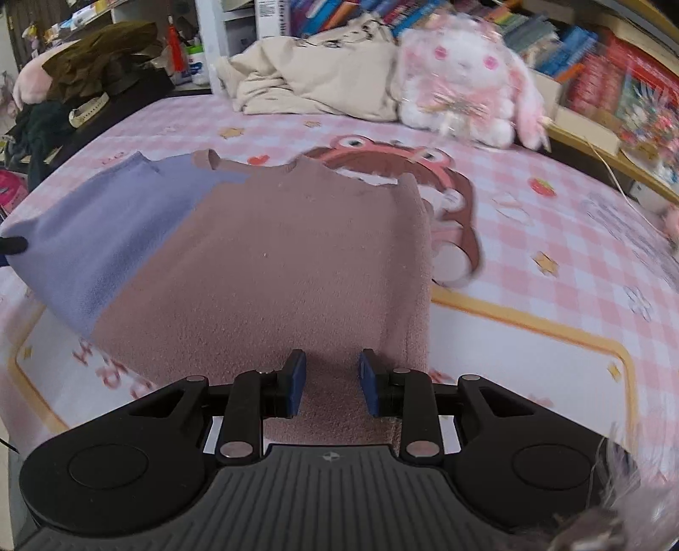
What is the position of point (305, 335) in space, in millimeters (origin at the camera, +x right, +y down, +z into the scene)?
(-12, 27, 161)

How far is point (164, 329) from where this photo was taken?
0.167 m

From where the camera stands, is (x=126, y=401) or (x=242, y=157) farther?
(x=242, y=157)

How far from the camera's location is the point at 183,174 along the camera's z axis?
0.854 ft

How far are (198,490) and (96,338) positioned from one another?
18.3 centimetres

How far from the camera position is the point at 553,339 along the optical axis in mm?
183

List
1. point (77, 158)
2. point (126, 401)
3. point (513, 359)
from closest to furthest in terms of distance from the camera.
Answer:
point (126, 401) < point (513, 359) < point (77, 158)

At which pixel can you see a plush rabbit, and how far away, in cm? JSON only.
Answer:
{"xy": [463, 85], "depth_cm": 30.1}

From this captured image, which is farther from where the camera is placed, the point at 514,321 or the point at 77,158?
the point at 77,158

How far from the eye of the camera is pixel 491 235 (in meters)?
0.248

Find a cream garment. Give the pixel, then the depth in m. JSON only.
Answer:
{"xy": [314, 81], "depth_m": 0.398}

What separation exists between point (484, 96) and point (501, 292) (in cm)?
25.7

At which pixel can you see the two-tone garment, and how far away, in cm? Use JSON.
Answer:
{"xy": [238, 254], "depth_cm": 19.6}

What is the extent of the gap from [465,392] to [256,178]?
235mm

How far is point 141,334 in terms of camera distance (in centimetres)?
16.5

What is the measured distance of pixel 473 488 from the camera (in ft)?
0.143

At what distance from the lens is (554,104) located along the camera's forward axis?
32.0 cm

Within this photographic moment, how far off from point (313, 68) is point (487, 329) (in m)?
0.424

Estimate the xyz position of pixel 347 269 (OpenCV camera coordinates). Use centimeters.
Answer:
(1.1, -0.7, 17.7)

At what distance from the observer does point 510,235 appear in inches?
9.77
